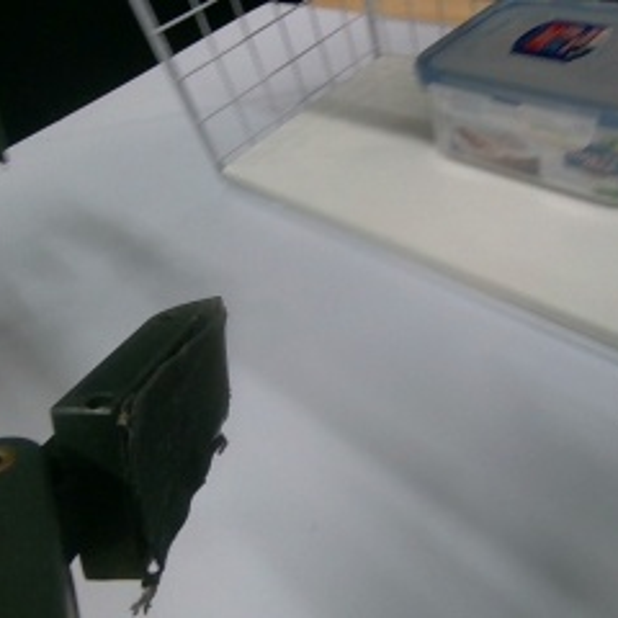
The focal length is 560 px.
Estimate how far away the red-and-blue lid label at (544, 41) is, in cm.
24.5
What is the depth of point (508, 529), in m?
0.177
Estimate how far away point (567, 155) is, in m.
0.237
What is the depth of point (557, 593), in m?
0.162
